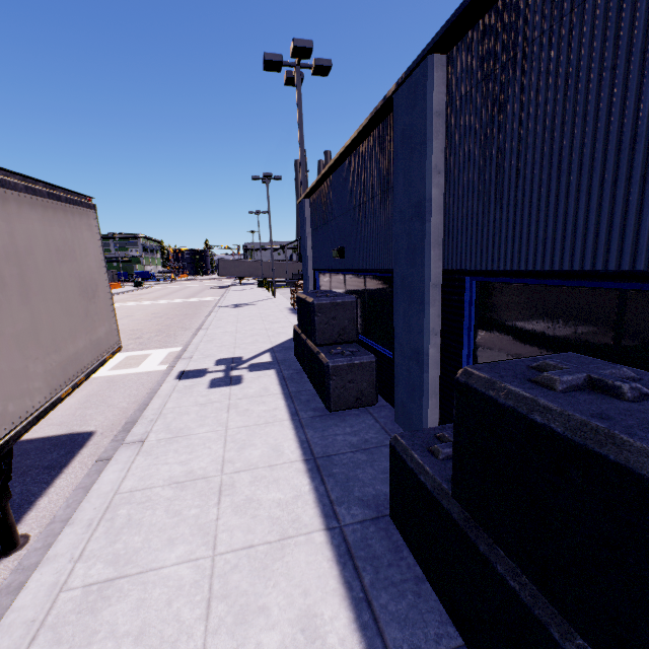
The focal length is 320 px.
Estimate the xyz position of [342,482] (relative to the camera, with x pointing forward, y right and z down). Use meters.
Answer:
(4.02, 0.22, 1.95)

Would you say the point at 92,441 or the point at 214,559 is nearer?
the point at 214,559

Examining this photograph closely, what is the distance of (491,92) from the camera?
123 inches

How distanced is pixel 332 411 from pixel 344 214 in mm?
4634

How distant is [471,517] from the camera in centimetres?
215

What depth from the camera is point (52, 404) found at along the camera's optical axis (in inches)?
160

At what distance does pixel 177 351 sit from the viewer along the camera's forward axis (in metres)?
12.0

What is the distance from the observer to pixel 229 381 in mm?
7754

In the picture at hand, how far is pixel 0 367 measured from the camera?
3322mm

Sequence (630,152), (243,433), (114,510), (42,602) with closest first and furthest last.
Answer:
(630,152)
(42,602)
(114,510)
(243,433)

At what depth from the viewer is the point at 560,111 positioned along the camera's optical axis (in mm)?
2498

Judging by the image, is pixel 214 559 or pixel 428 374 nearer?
pixel 214 559

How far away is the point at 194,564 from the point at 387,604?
5.74 feet

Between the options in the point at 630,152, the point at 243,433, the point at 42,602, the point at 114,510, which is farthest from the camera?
the point at 243,433

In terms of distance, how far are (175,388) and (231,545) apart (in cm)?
499

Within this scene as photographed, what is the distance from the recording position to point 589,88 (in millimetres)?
2283

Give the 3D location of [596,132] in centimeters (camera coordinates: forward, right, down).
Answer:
(226, 190, -134)

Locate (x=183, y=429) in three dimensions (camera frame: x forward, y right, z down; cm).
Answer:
(553, -241, 179)

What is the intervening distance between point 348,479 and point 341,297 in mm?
3589

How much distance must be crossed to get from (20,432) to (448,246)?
207 inches

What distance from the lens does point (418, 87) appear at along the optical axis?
13.0 ft

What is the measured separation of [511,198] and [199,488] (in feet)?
15.4
